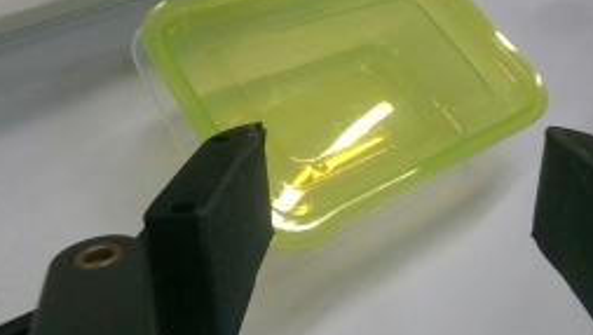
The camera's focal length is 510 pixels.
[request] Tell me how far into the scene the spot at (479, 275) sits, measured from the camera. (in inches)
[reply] Approx. 8.6 in
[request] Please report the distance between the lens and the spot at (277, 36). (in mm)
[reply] Approx. 240 mm
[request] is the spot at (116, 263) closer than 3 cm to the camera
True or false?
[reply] False
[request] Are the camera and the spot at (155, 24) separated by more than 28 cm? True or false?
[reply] False
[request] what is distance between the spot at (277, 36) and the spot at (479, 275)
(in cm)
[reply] Approx. 14.2 cm
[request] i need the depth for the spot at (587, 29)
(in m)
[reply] Approx. 0.336 m
